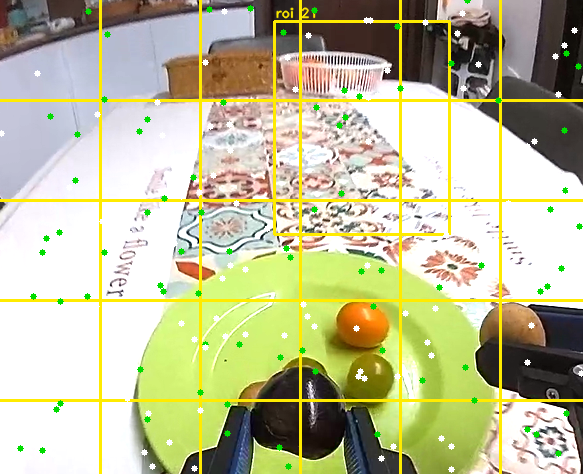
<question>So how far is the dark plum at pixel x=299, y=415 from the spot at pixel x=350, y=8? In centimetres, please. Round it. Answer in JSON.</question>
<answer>{"result_cm": 242}</answer>
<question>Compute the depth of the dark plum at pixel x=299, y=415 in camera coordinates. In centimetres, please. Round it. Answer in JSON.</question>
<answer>{"result_cm": 11}</answer>
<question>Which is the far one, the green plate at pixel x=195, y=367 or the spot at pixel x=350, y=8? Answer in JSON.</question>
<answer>{"result": "spot at pixel x=350, y=8"}</answer>
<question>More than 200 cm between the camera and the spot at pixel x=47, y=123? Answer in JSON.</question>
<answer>{"result": false}</answer>
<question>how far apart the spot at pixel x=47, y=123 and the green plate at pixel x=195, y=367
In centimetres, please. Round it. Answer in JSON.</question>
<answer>{"result_cm": 162}</answer>
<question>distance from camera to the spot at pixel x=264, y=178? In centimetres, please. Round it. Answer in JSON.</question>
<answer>{"result_cm": 51}</answer>
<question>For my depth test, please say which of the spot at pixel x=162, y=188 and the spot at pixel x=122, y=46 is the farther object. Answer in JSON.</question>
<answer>{"result": "spot at pixel x=122, y=46"}</answer>
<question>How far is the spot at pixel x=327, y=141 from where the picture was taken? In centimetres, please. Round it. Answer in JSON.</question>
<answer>{"result_cm": 62}</answer>
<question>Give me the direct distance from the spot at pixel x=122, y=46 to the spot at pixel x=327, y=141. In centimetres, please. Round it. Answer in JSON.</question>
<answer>{"result_cm": 150}</answer>
